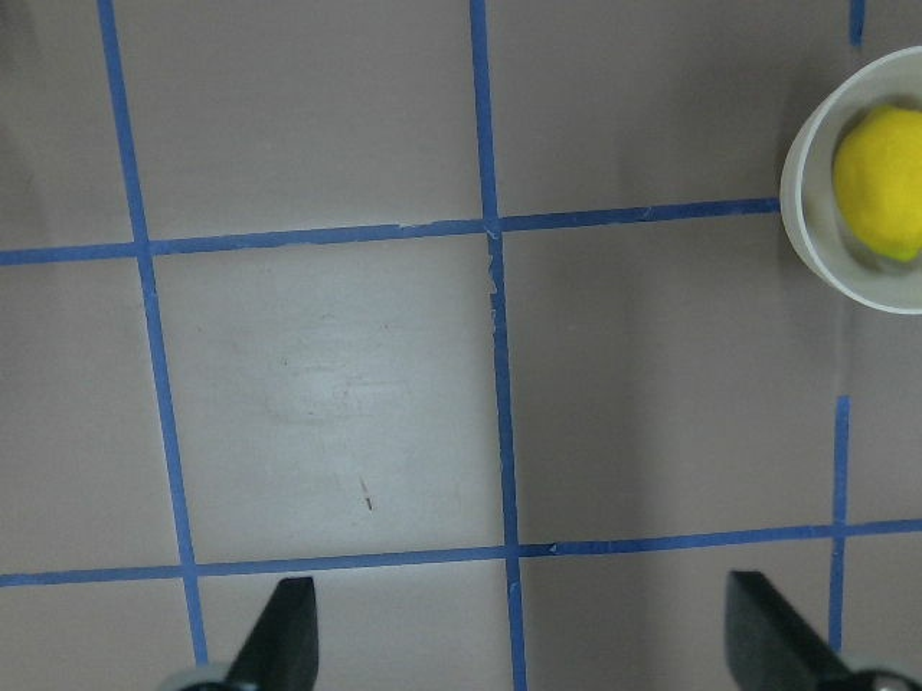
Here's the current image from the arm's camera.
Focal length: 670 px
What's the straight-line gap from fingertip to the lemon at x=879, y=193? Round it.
0.37 m

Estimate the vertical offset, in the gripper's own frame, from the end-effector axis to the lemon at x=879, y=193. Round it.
0.12 m up

